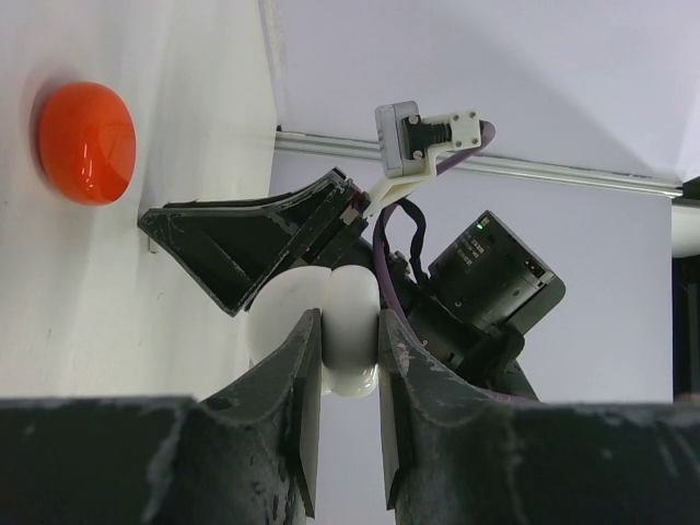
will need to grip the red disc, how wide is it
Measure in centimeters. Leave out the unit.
4.1
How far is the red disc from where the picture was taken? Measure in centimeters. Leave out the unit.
15.8
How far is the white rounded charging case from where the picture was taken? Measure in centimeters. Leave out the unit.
15.5
